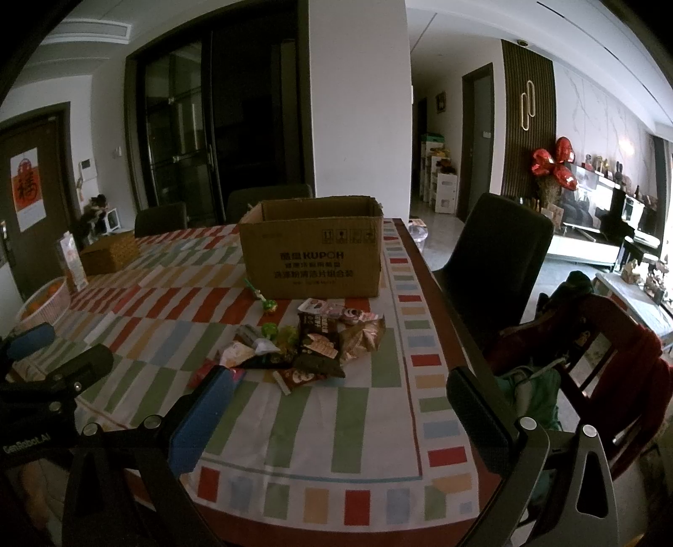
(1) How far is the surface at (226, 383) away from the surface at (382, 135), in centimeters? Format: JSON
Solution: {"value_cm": 159.9}
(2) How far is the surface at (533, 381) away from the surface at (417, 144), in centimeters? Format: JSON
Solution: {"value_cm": 444.5}
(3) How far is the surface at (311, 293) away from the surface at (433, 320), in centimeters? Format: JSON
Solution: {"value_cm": 21.2}
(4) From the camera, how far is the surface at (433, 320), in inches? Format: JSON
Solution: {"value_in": 15.9}
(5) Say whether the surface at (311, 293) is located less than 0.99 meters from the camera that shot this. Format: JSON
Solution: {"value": true}
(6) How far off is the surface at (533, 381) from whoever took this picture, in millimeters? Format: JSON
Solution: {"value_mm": 406}
